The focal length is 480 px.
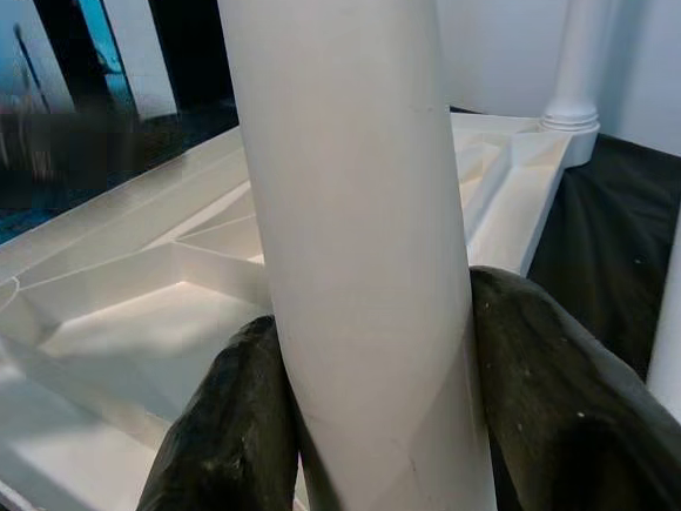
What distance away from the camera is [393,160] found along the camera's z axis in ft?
0.226

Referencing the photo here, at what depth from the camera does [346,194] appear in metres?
0.068

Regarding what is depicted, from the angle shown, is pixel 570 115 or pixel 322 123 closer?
pixel 322 123

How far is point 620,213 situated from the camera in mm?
431

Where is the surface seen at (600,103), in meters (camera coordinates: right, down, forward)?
(0.248, -0.145, 0.459)

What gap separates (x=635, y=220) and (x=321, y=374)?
438 mm

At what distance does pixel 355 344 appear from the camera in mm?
71

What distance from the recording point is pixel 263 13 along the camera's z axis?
67 millimetres

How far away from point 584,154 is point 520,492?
48.6cm

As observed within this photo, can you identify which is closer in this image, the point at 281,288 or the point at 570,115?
the point at 281,288

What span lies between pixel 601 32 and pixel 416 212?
1.607ft

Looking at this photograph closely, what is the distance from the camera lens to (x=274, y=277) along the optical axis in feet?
0.259

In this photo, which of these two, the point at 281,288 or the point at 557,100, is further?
the point at 557,100

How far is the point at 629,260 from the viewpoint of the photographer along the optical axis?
0.382m

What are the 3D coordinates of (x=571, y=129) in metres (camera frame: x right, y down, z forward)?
(0.229, -0.125, 0.477)

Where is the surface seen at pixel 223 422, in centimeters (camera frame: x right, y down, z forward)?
(-1.5, 2.2, 6.3)

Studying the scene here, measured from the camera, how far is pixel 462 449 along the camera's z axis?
0.077 metres

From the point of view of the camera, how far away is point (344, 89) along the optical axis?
0.217ft
